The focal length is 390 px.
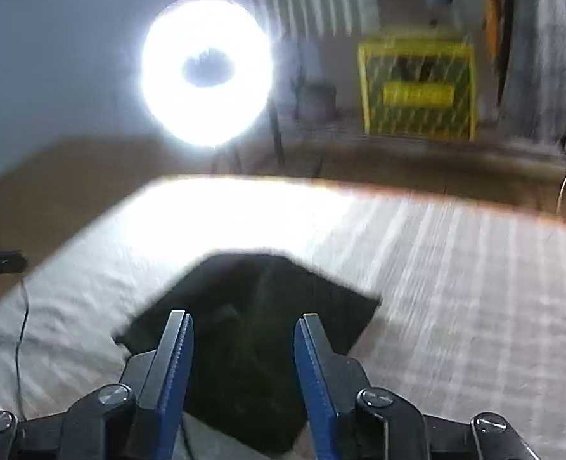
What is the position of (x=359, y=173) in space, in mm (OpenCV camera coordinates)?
(279, -201, 1390)

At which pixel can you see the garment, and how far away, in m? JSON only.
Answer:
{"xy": [255, 337], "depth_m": 0.430}

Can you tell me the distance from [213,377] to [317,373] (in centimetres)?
32.8

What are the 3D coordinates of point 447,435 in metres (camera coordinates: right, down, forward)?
(0.039, 0.046, 0.075)

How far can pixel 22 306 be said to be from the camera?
1.779 ft

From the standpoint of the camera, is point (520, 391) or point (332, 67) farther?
point (332, 67)

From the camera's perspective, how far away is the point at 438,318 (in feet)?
1.35

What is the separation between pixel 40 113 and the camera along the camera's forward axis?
214.7cm

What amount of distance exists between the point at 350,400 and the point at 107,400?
5.6 cm

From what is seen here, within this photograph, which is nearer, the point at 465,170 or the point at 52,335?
the point at 52,335

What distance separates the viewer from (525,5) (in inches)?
26.81

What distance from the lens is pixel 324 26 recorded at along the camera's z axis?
109.2 cm

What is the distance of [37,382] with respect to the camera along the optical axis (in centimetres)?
41.3

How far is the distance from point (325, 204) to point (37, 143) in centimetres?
236.5

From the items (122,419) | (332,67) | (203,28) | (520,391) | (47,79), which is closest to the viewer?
(122,419)

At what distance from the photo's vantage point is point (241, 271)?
513mm

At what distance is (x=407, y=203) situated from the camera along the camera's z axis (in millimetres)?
603

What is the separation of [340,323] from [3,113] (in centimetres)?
249.4
